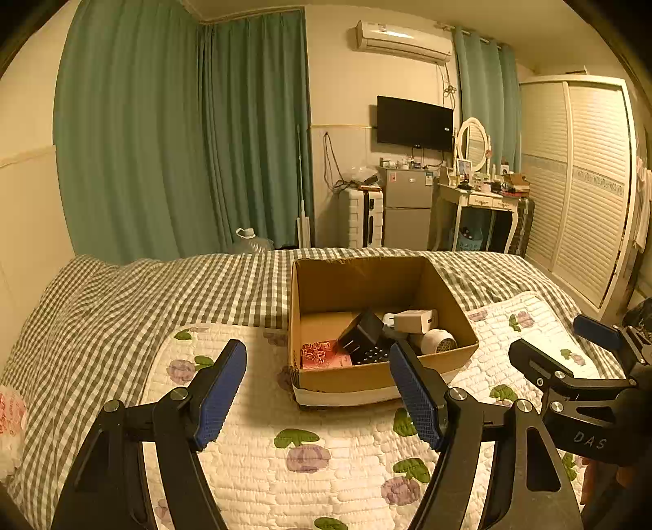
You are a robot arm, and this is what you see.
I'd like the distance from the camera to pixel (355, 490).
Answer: 0.20 metres
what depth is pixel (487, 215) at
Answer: 2.02 metres
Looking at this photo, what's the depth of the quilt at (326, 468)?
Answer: 0.22 metres
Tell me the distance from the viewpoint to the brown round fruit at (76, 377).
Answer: I can't spot any brown round fruit.
